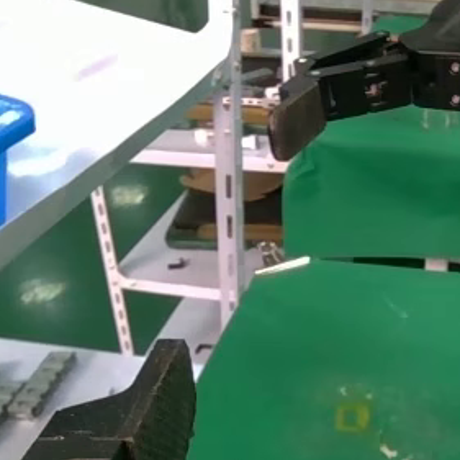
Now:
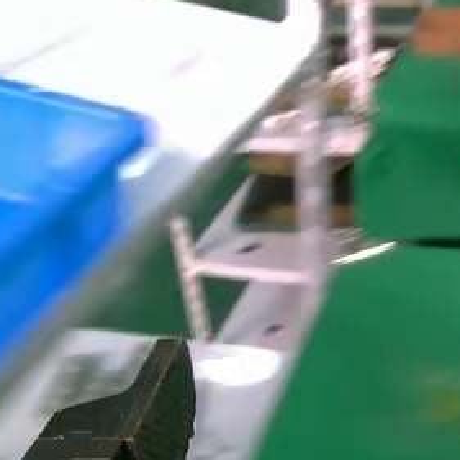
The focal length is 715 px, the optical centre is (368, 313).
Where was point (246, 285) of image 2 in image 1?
[177, 303]
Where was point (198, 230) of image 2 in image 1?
[127, 245]
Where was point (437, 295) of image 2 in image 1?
[354, 308]
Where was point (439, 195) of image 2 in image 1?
[368, 215]
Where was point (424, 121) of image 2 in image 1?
[354, 142]
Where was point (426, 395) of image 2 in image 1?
[335, 404]
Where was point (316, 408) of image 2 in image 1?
[224, 416]
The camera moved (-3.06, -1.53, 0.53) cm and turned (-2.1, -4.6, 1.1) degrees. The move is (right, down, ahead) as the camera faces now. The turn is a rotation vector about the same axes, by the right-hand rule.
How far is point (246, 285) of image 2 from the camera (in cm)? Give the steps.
In image 1: (177, 303)
Lens distortion: small
With the camera's turn undone = (177, 303) rotated by (2.1, 4.6, -1.1) degrees = (237, 280)
Parallax in x = 237 − 246 = -9 px, too small to triangulate
Depth by eye ≈ 226.9 cm
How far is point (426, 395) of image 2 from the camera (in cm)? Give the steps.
In image 1: (335, 404)
Lens distortion: small
With the camera's turn undone = (335, 404) rotated by (2.1, 4.6, -1.1) degrees = (394, 378)
Parallax in x = 394 − 426 = -32 px
Pixels from centre = 394 − 368 = 26 px
Depth = (focal length × move right − pixels from centre × move ahead) ÷ parallax = (715 × (-3.06) − 26 × 0.53) ÷ (-32) = (-2187.9 − 13.78) ÷ (-32) = -2201.68 ÷ (-32) = 68.8 cm
